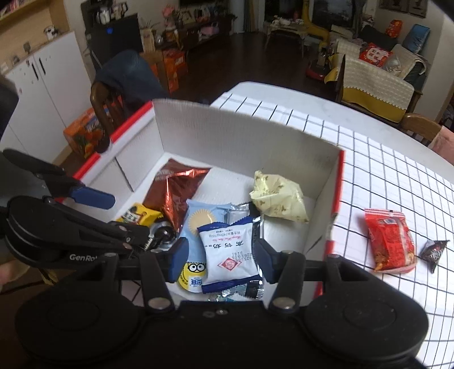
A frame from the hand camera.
Q1. How broad is the pale yellow packet located at (x=278, y=197)?
A1. 2.6 in.

Q2. Depth of the red snack bag located at (x=175, y=183) from the viewer?
A2. 10.4 in.

